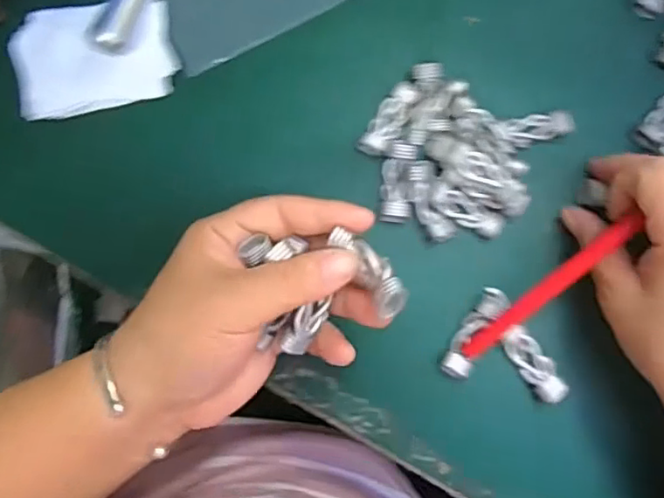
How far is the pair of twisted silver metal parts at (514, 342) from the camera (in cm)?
30.1
